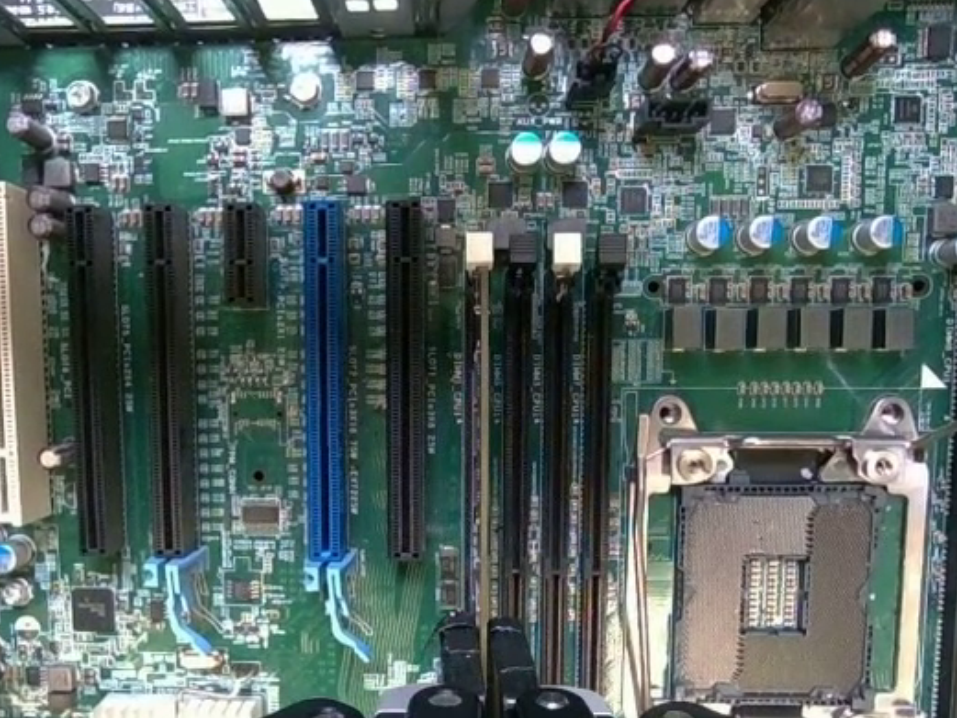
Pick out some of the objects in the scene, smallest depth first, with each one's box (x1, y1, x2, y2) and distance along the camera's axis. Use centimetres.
- cylindrical capacitor: [839, 28, 896, 79], 16.3 cm
- cylindrical capacitor: [637, 42, 680, 92], 16.7 cm
- cylindrical capacitor: [669, 48, 715, 92], 16.7 cm
- cylindrical capacitor: [522, 31, 555, 81], 16.9 cm
- cylindrical capacitor: [850, 215, 898, 255], 17.2 cm
- cylindrical capacitor: [790, 215, 839, 257], 17.2 cm
- cylindrical capacitor: [685, 215, 731, 257], 17.4 cm
- cylindrical capacitor: [507, 132, 544, 174], 17.4 cm
- black PCIe slot: [386, 200, 426, 560], 17.6 cm
- cylindrical capacitor: [6, 110, 55, 152], 17.6 cm
- black PCIe slot: [143, 204, 198, 555], 18.1 cm
- black RAM slot: [222, 202, 268, 309], 18.1 cm
- black PCIe slot: [66, 206, 125, 555], 18.7 cm

